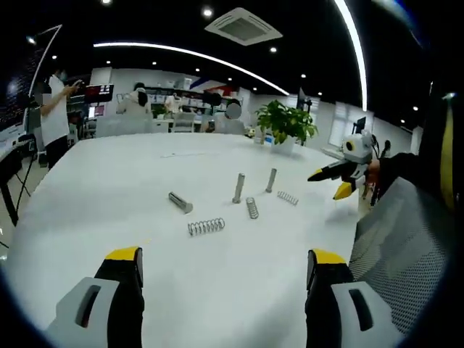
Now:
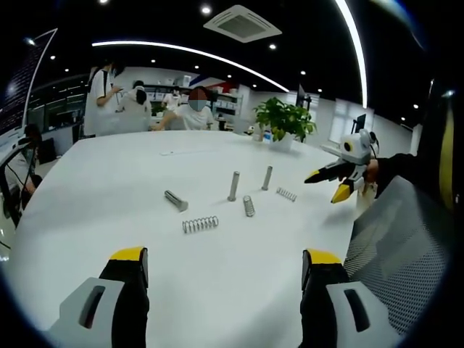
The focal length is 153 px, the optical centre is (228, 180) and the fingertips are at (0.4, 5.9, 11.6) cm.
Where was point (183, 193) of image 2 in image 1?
[187, 195]
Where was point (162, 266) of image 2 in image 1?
[165, 267]
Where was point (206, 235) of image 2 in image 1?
[212, 237]
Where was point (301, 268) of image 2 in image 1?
[305, 268]
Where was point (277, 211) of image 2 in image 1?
[281, 215]
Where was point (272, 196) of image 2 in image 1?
[274, 199]
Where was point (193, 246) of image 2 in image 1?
[198, 248]
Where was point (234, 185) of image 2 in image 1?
[239, 186]
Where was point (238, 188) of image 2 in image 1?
[243, 189]
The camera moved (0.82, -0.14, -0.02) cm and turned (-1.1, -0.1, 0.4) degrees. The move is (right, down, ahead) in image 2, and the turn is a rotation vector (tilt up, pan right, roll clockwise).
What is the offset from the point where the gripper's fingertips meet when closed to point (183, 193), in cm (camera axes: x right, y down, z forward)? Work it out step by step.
Same point in image 1: (187, 195)
Lens distortion: small
Corrected for the turn = (187, 195) rotated by (1.1, 0.1, -0.4) degrees = (187, 192)
Parallax in x = 187 − 183 = 4 px, too small to triangulate
Depth ≈ 29.9 cm
Right of the camera ≈ -9.0 cm
Down from the camera ≈ 2.6 cm
From the fingertips = (right, down, depth) − fingertips = (-9.0, 2.6, 29.9) − (0.4, 5.9, 11.6) = (-9.4, -3.3, 18.3) cm
Between the fingers? no
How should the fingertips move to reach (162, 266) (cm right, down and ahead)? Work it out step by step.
Same point in image 1: (165, 267)
Lens distortion: too large to triangulate
Depth ≈ 14.3 cm
Right of the camera ≈ -7.5 cm
Down from the camera ≈ 9.8 cm
From the fingertips = (right, down, depth) − fingertips = (-7.5, 9.8, 14.3) − (0.4, 5.9, 11.6) = (-7.9, 3.9, 2.7) cm
Between the fingers? no
